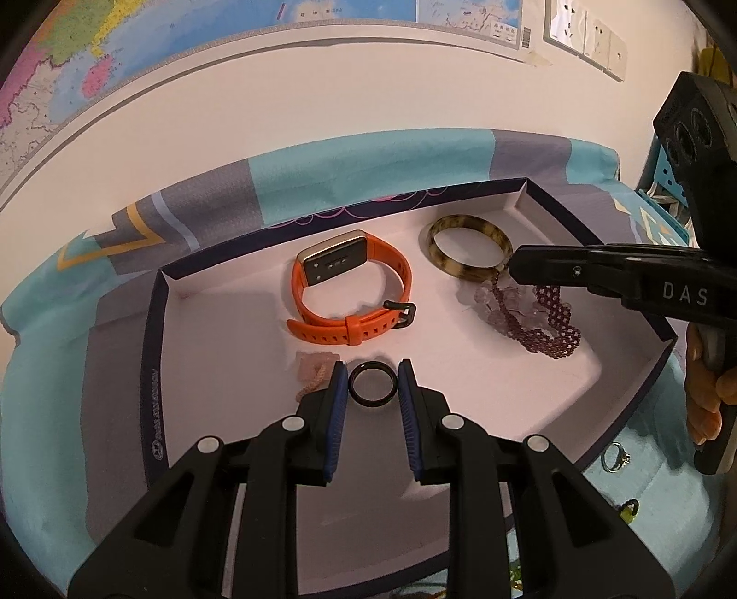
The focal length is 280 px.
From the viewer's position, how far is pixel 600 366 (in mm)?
129

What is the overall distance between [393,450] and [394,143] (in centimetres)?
24.0

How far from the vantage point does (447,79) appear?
0.209m

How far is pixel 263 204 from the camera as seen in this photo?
0.733ft

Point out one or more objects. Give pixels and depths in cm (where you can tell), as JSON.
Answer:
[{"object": "black ring", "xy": [371, 389]}, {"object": "shallow white-lined box", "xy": [157, 349], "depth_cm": 11.9}, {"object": "tortoiseshell bangle", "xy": [469, 248]}, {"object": "orange watch", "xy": [353, 286], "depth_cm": 16.7}, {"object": "purple beaded bracelet", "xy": [548, 331]}, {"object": "clear bead bracelet", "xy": [489, 304]}]

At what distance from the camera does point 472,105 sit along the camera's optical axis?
0.237 meters

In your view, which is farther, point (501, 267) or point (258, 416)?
point (501, 267)

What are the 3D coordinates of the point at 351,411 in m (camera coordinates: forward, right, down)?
(0.122, -0.009, 0.052)

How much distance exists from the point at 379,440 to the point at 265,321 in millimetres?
89

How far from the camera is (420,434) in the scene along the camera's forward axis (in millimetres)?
76

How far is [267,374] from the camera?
0.133m

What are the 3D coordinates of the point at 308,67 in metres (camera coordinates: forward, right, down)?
(0.169, -0.050, -0.186)

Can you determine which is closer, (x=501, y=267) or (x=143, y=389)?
(x=143, y=389)

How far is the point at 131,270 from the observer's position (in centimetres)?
20.2

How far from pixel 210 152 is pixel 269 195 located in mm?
69

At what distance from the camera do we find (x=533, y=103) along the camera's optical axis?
0.248 metres

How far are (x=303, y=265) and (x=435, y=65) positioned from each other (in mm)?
228

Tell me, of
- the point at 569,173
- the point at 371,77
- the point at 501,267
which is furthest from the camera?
the point at 569,173
